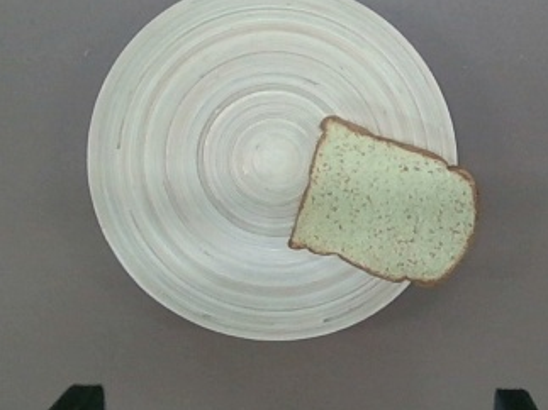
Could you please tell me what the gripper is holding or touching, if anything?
The gripper isn't holding or touching anything.
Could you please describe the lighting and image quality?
Soft, even lighting; slightly soft focus with muted colours.
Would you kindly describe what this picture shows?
A slice of bread with a brown crust rests partly over the edge of a round, pale plate with concentric rings on a plain grey surface, with two dark gripper tips at the bottom corners.
I'd like to know the width of the bread at column 392, row 205. Use a full sentence.
To fit around the bread at column 392, row 205, the fingers should spread 5.4 inches.
